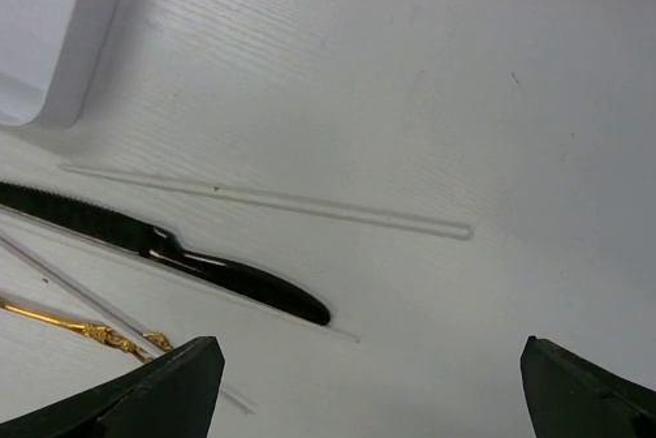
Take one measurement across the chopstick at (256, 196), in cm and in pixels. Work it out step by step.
True size: about 23.1 cm
Edge pixels: (64, 164), (472, 233)
Size in the image = sqrt((472 - 64)^2 + (233 - 164)^2) = 414 px
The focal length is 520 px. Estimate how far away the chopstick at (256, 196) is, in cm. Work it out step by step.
Distance = focal length * true size / size in the image = 520 * 23.1 / 414 = 29.0 cm
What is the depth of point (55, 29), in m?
0.264
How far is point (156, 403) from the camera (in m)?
0.109
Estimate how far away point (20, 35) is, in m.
0.263
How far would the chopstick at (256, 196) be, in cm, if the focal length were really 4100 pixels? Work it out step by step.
Distance = focal length * true size / size in the image = 4100 * 23.1 / 414 = 228.8 cm
